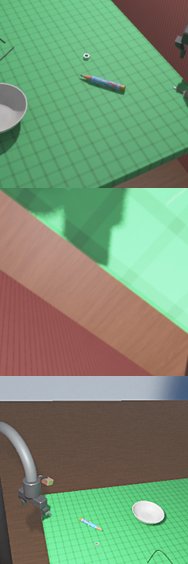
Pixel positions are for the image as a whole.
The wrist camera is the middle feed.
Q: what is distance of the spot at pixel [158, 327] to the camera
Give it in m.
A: 1.245 m
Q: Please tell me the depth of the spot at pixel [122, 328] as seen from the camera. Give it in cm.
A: 122.3 cm
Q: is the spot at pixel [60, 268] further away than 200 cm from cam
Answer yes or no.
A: no
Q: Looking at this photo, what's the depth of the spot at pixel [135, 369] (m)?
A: 1.231 m
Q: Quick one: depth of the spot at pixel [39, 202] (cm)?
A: 15.6 cm
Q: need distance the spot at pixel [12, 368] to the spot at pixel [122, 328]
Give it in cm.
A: 60.0 cm
